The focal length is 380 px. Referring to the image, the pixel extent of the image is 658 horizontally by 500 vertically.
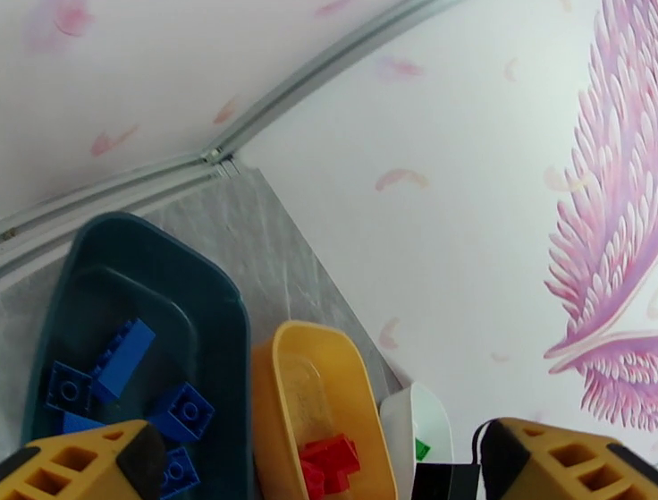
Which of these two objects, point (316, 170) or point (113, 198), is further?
point (316, 170)

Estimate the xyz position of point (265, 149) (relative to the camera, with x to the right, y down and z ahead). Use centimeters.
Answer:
(-9.9, -15.8, 57.3)

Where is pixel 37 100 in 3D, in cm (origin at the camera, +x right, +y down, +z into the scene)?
(-18.9, -9.9, 16.9)

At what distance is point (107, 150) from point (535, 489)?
1.330ft

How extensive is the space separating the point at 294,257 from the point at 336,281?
3.82 inches

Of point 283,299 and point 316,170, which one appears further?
point 316,170

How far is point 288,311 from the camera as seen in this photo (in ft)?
1.566

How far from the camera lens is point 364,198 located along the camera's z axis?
1.838ft

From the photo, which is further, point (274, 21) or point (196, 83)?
point (196, 83)

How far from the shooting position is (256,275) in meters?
0.458

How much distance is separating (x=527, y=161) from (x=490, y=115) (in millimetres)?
86

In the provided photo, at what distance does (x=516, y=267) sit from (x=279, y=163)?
0.405m

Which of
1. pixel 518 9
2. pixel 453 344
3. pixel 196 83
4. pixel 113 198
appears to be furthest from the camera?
pixel 453 344

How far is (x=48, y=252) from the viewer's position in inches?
9.72

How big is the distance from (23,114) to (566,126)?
61.7 centimetres

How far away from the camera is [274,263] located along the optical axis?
50.3 cm

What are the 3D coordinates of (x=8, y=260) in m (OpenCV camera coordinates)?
(-0.257, 0.006, 0.213)

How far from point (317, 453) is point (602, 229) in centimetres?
52.0

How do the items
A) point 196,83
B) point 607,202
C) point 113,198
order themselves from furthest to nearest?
point 607,202 > point 113,198 > point 196,83

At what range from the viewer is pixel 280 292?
0.482 meters

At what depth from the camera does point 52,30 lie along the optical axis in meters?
0.128

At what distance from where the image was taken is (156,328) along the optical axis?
11.50 inches

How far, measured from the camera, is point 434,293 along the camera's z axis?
58.2 cm
